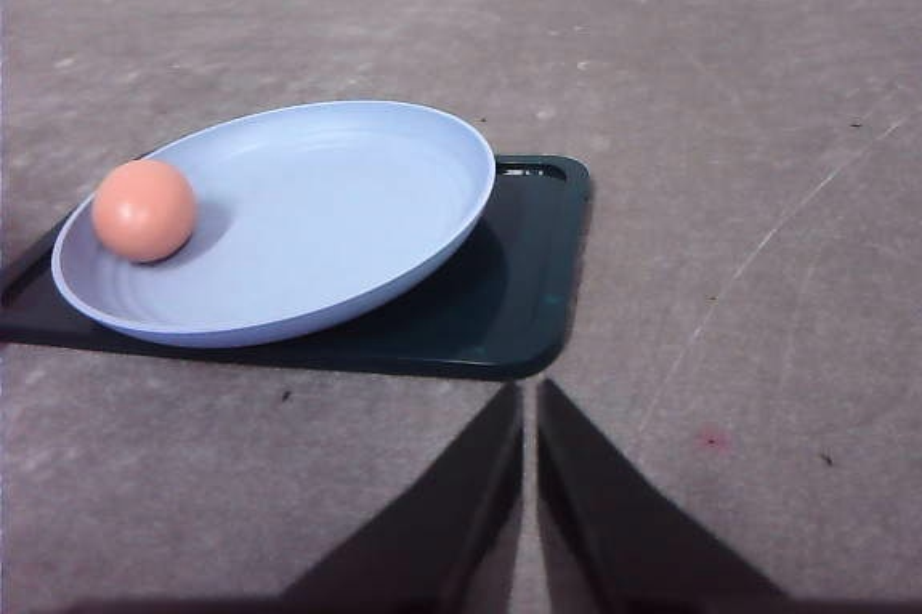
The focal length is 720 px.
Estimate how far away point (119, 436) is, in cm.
26.6
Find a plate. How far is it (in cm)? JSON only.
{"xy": [339, 222], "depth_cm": 35.8}
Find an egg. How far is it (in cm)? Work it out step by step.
Position in the image: (146, 210)
Opposite edges: (144, 159), (144, 263)
Span in pixels = 263 − 159 = 104 px
Real span ≈ 5.0 cm
Depth = focal length × real span ÷ span in pixels = 720 × 5.0 ÷ 104 = 34.6 cm
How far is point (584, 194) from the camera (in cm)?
37.0
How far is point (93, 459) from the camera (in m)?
0.258
